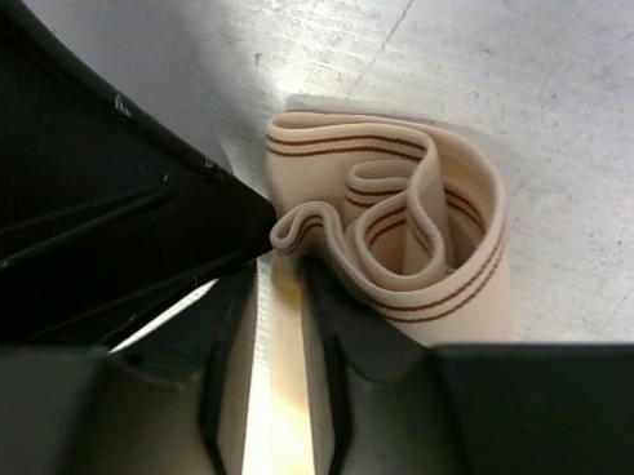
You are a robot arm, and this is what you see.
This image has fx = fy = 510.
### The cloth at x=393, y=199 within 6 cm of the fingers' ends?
Yes.

